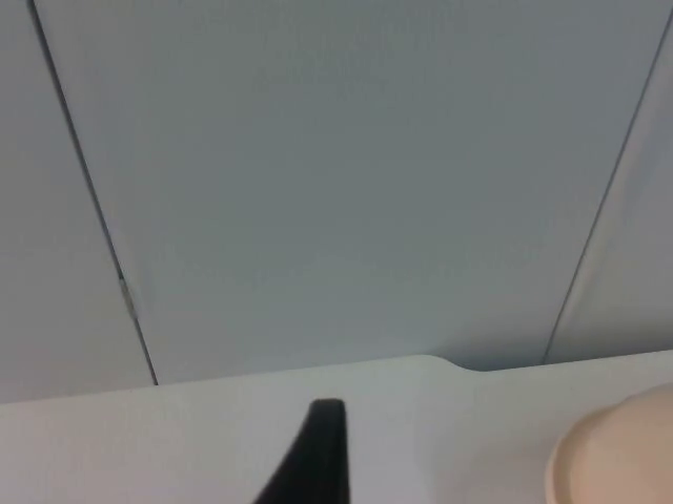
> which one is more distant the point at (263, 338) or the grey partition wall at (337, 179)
the point at (263, 338)
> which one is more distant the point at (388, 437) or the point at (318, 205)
the point at (388, 437)
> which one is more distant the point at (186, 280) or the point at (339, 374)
the point at (339, 374)
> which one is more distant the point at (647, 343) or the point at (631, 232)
the point at (647, 343)
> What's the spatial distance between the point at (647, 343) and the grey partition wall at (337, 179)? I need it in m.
0.415 m
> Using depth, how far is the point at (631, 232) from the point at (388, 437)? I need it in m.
0.279 m
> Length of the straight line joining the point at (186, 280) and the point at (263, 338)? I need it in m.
0.102 m
